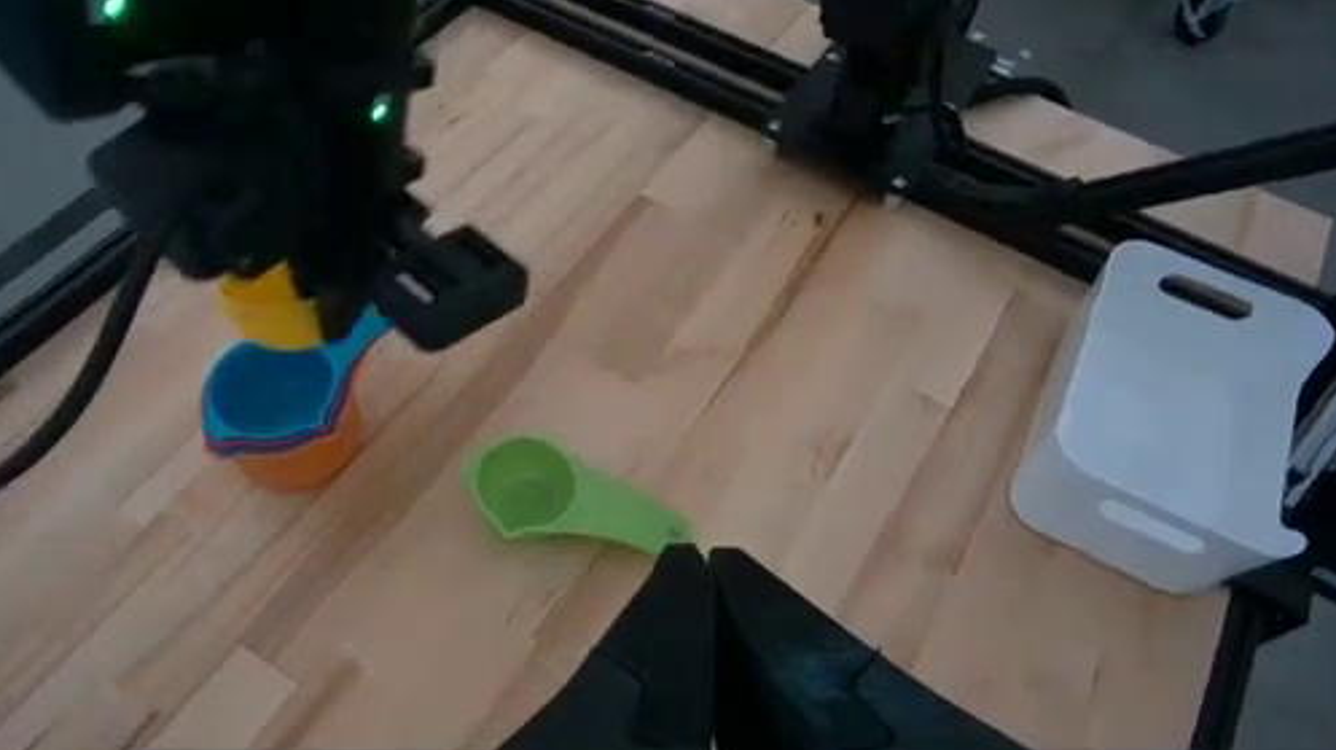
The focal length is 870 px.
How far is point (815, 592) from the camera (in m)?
0.512
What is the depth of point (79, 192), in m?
1.801
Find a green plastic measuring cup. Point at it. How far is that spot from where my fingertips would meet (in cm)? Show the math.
Where the fingertips would meet: at (718, 597), depth: about 11.0 cm
Green plastic measuring cup: at (544, 498), depth: about 50.9 cm
Forward = object depth - fingertip depth = 50.9 - 11.0 = 39.9 cm
Right of the fingertips: about -6.4 cm
Down from the fingertips: about 1.2 cm
Total distance = sqrt(forward^2 + right^2 + down^2) = sqrt(39.9^2 + (-6.4)^2 + 1.2^2) = 40.4 cm
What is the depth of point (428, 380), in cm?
57.0
